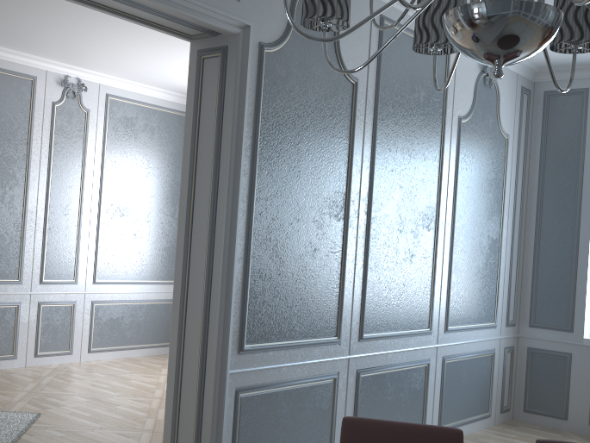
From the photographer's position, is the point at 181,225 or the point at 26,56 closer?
the point at 181,225

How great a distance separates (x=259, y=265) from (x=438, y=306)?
6.01 ft

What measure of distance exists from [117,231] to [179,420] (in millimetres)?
4208

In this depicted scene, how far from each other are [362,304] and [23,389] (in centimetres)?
301

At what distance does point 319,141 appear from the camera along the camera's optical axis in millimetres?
3928

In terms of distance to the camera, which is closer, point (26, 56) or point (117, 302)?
point (26, 56)

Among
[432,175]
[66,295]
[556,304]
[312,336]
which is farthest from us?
[66,295]

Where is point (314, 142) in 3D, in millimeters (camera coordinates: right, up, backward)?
(100, 400, -3900)

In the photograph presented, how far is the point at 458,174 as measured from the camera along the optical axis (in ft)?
16.9

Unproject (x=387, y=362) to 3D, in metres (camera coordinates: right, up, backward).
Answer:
(0.54, -0.83, -4.54)

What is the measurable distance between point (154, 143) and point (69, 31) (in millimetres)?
2197

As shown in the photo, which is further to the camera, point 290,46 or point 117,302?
point 117,302

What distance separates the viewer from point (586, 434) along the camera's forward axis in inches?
225

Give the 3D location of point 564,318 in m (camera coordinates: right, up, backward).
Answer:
(2.04, -0.73, -5.86)

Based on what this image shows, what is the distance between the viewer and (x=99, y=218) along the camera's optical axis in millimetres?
7277

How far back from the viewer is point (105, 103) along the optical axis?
7308 millimetres

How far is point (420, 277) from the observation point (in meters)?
4.81

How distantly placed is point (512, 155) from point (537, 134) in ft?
1.28

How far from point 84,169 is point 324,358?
155 inches

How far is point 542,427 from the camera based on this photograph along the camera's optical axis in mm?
5870

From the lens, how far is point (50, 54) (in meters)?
6.53

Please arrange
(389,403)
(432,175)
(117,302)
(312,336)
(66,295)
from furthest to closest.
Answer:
(117,302)
(66,295)
(432,175)
(389,403)
(312,336)

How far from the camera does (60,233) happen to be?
22.8 feet
